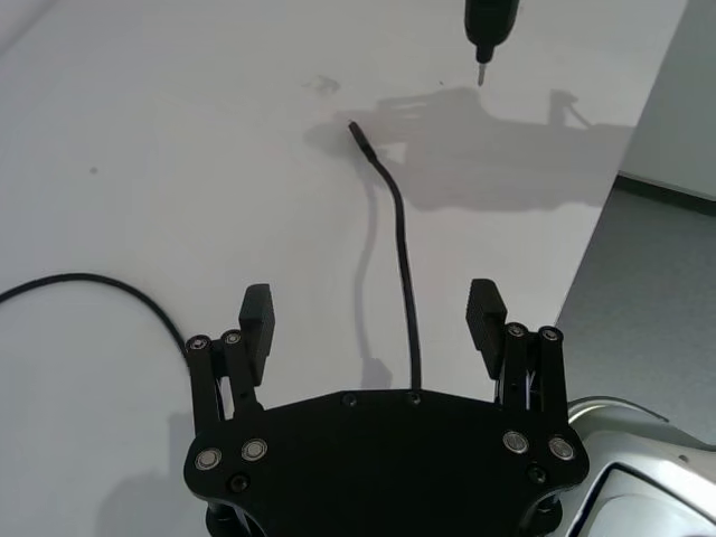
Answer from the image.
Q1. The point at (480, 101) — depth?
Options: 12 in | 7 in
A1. 12 in

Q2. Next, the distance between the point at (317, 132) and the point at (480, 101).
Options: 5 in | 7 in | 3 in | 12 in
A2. 5 in

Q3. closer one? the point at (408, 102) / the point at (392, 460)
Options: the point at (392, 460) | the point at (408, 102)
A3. the point at (392, 460)

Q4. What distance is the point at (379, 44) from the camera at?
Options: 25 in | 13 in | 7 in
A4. 13 in

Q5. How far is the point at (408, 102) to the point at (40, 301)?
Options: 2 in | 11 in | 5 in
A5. 11 in

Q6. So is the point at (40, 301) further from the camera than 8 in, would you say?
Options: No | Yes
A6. Yes

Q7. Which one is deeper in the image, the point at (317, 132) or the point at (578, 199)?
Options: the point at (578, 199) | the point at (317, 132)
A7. the point at (317, 132)

